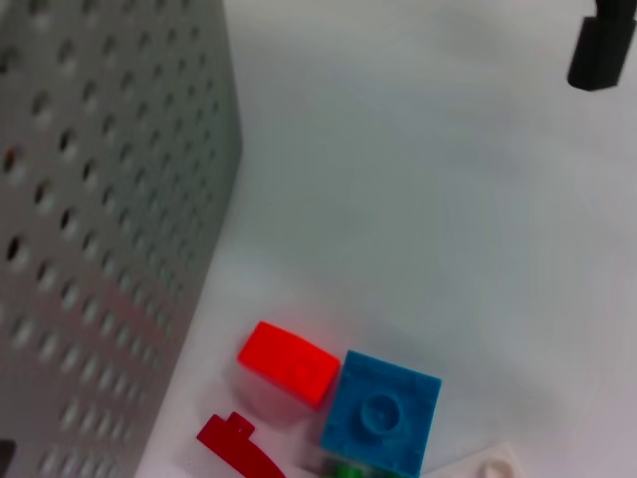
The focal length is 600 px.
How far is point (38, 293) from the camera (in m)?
0.11
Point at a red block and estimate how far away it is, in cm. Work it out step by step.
Location: (284, 358)
Endpoints: (276, 385), (303, 339)
Span in the image = √((303 - 276)² + (385 - 339)²) = 53 px
True span ≈ 1.7 cm
Distance from the camera = focal length × true span / span in the image = 600 × 1.7 / 53 = 19.2 cm
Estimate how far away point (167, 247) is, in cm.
16.4
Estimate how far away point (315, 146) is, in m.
0.24
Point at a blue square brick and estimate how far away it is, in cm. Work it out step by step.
Location: (381, 415)
Endpoints: (335, 399), (429, 430)
Span in the image = √((429 - 335)² + (430 - 399)²) = 99 px
True span ≈ 3.1 cm
Distance from the camera = focal length × true span / span in the image = 600 × 3.1 / 99 = 18.8 cm
